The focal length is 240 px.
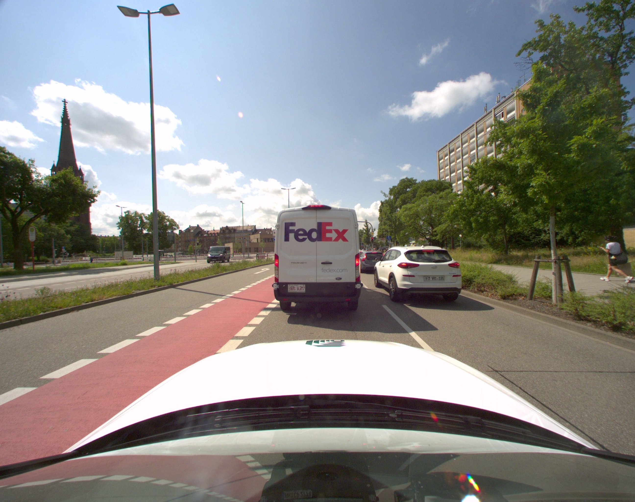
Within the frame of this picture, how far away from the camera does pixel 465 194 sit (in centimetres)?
1741

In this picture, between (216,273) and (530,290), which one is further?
(216,273)

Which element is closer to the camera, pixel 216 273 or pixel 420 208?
pixel 216 273

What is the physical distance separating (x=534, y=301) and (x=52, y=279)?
26.3 m

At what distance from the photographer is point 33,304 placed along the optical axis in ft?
19.2

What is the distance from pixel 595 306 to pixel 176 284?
12862mm

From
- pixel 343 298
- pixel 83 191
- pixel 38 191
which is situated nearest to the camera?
pixel 343 298

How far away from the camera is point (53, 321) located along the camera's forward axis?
5.30m

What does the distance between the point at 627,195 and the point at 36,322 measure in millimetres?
23985

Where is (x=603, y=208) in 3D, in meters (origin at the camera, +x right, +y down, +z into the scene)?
(14.56, -2.08, 12.29)

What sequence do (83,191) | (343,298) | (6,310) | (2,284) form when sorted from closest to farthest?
(343,298) < (6,310) < (2,284) < (83,191)

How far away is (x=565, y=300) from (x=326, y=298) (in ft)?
16.3

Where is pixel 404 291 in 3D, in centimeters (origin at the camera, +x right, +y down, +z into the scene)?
(227, 112, 651)

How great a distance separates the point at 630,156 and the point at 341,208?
649 centimetres

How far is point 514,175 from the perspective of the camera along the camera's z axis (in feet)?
19.3

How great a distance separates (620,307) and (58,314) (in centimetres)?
1174

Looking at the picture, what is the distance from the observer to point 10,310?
17.5ft

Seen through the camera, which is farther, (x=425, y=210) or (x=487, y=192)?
(x=425, y=210)

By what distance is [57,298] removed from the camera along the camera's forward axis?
6492 mm

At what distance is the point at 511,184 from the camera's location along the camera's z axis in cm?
606

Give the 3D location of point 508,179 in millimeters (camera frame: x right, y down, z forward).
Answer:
(4796, -1783, 6091)

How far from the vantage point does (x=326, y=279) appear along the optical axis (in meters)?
5.22

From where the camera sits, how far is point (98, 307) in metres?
6.59
